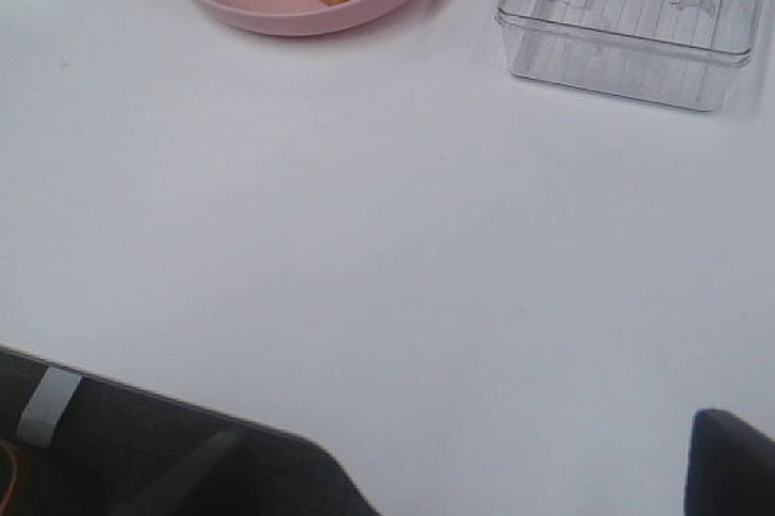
My hand camera: how far up or down to the plate located at x=253, y=3 from my aim? I need it in mm. Use a full sentence.
Answer: To bring the jaws onto the plate located at x=253, y=3 vertically in the wrist view, the gripper should travel 72 mm up.
What's the camera's distance to the plate located at x=253, y=3? I need it in mm. Use a full sentence.
Answer: In camera coordinates, the plate located at x=253, y=3 has a depth of 458 mm.
How far to the side of the end effector does the plate located at x=253, y=3 lie? I need it in mm. Use a full sentence.
Answer: I need to move sideways to line up with the plate located at x=253, y=3, and the move is 121 mm left.
